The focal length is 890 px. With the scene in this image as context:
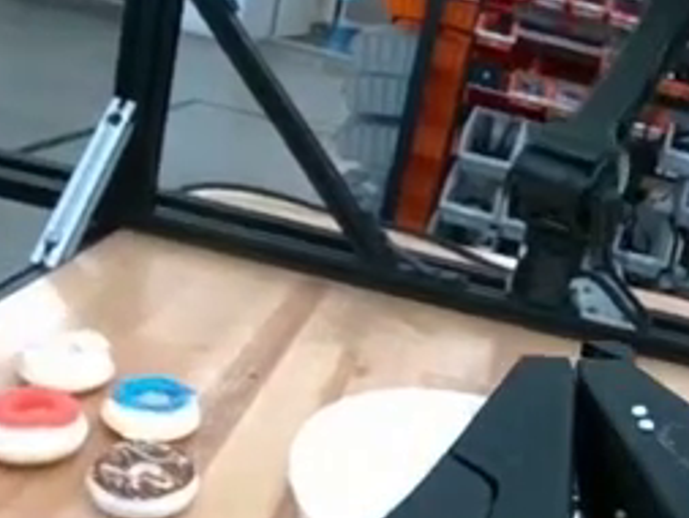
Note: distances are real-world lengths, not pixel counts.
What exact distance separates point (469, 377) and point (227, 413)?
18.1 cm

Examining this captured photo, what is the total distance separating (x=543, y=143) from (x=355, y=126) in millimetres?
1865

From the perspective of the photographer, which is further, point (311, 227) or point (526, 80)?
point (526, 80)

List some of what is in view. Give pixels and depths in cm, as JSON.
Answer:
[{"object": "white plate", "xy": [371, 464], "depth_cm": 46.8}]

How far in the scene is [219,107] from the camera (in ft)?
12.016

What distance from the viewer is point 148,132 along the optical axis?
2.412 feet

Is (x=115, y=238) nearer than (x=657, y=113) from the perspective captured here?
Yes

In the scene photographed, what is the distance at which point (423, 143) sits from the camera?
240.8cm

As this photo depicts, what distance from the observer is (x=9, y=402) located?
454 mm

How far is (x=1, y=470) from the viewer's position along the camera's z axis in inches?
17.20

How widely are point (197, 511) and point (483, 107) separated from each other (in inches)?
79.37

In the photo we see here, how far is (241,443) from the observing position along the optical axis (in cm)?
48.9

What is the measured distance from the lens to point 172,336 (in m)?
0.596

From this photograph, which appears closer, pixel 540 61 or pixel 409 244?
pixel 409 244

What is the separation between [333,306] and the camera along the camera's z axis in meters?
0.689

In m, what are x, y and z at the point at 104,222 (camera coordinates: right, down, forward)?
(-0.187, -0.030, 0.744)

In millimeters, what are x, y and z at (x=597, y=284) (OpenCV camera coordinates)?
(221, 23, 750)

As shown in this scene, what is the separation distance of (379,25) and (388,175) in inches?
16.40
